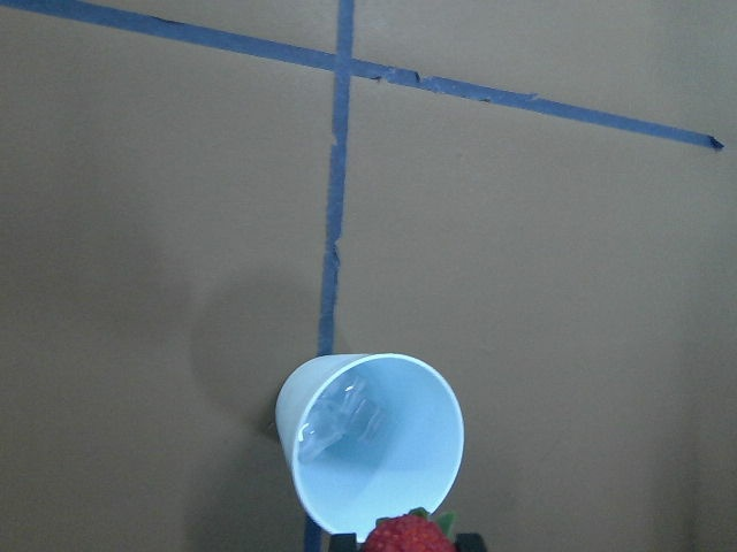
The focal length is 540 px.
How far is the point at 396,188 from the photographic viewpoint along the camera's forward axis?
1.043ft

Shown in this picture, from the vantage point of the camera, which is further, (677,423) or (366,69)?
(677,423)

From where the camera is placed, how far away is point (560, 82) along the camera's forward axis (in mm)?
364

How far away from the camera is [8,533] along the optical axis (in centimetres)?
24.3

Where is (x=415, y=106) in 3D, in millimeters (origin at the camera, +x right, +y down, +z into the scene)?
(28, -104, 323)

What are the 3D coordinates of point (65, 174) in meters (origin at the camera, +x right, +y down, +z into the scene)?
(-0.145, -0.050, 0.255)

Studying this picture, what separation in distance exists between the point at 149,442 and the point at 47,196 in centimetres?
12.8

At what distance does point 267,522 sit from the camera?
28.6cm

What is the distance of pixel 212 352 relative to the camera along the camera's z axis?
278 millimetres

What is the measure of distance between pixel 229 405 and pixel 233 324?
0.042 m

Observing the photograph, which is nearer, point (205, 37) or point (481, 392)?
point (205, 37)

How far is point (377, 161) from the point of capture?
1.030 ft

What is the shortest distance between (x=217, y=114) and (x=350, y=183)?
81 millimetres

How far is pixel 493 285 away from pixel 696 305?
7.21 inches

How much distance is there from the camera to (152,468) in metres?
0.266

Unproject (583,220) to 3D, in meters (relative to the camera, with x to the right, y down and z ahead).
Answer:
(0.148, -0.041, 0.369)

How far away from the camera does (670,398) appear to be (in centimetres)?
39.6

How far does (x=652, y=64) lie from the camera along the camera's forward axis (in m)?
0.396

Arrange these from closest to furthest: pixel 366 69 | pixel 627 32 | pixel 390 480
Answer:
pixel 390 480 → pixel 366 69 → pixel 627 32

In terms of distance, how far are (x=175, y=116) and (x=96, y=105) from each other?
0.120 ft

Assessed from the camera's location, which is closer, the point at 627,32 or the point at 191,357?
the point at 191,357

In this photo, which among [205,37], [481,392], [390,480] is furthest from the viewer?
[481,392]

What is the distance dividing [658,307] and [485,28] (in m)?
0.234
